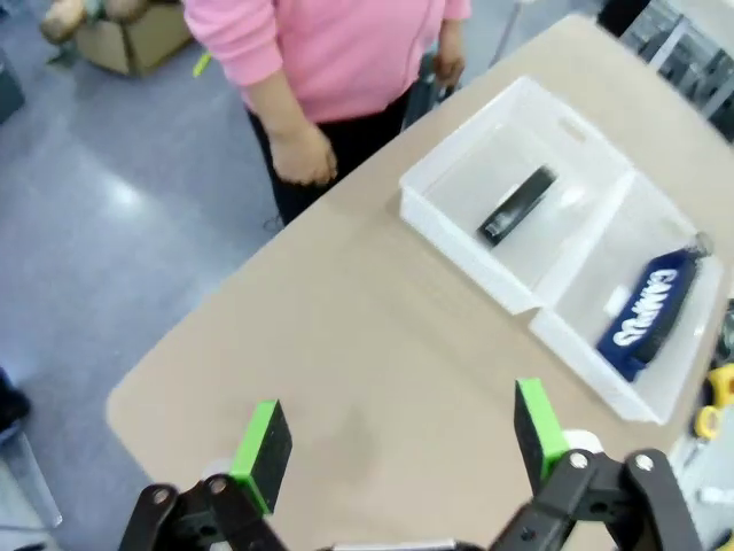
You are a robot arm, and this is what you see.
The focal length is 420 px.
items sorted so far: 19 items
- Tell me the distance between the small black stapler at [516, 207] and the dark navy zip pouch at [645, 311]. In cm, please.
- 23.2 centimetres.
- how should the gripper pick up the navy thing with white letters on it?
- come down from above and close the jaws gently across its narrow sides.
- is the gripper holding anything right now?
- no, its jaws are open and nothing is between them.
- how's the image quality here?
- a bit blurry but well lit
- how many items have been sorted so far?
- 19 items
